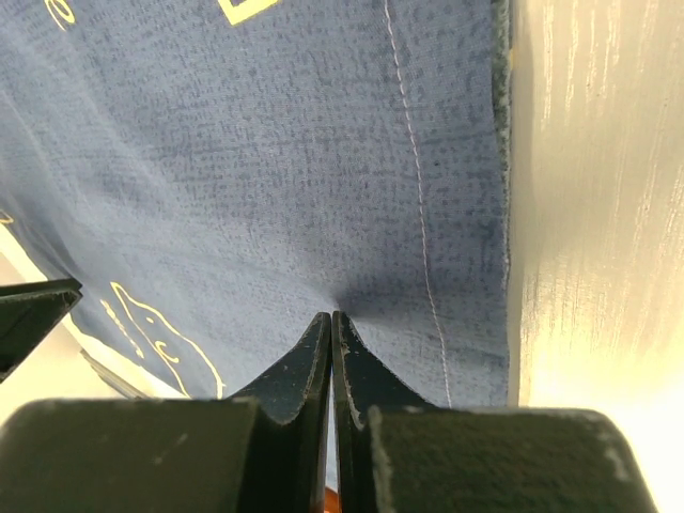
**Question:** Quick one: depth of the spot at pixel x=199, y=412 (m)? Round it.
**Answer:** roughly 0.03 metres

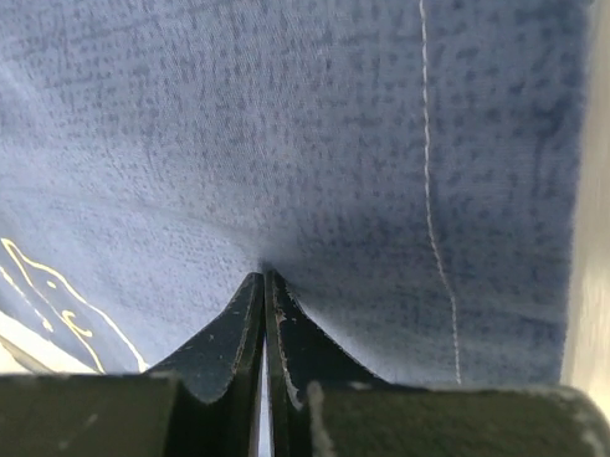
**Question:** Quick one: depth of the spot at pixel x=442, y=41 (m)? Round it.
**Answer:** roughly 0.08 metres

